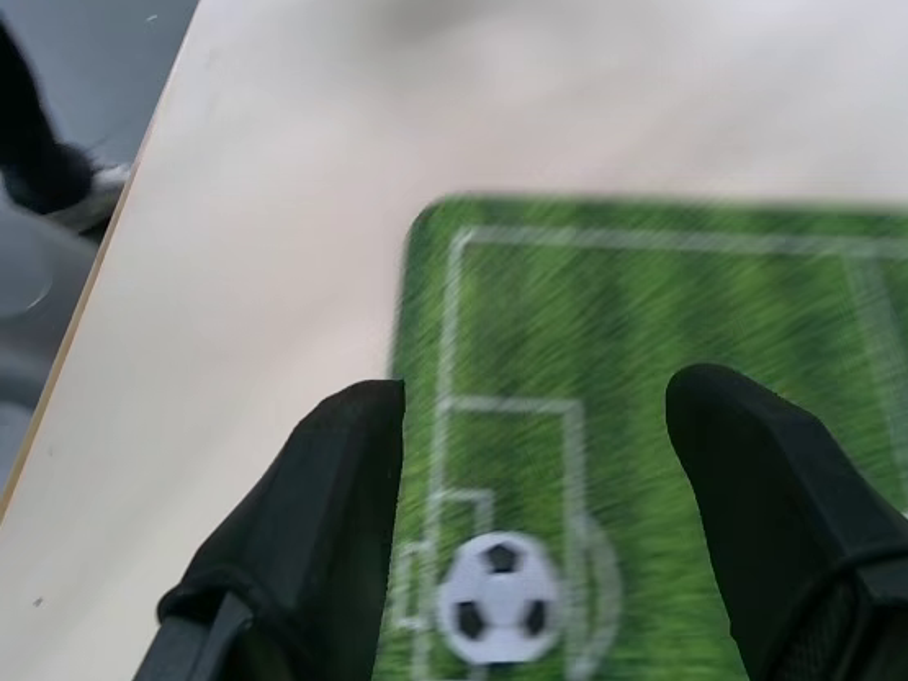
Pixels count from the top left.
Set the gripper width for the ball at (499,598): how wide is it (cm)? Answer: 2.5 centimetres.
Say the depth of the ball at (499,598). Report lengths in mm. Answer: 130 millimetres.
